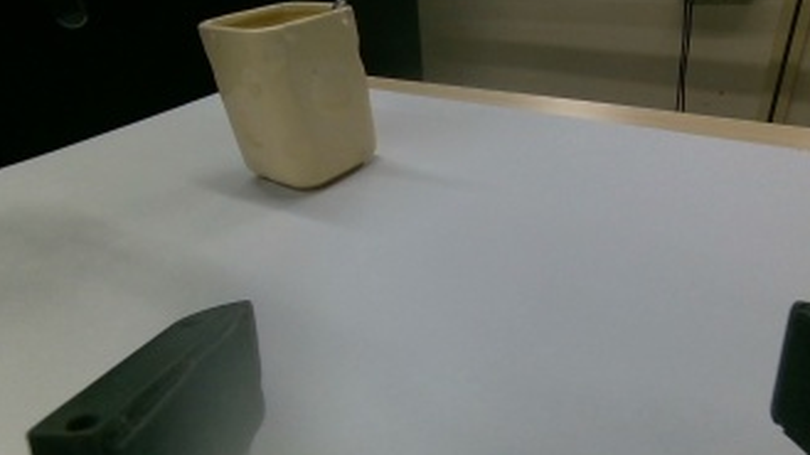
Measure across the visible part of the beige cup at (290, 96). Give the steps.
Real span ~ 9.4 cm
Endpoints: (227, 109), (365, 81)
Span in the image = sqrt((365 - 227)**2 + (109 - 81)**2) = 141 px
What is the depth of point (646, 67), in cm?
141.0
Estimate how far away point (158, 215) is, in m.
0.37
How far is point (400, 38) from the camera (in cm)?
134.7
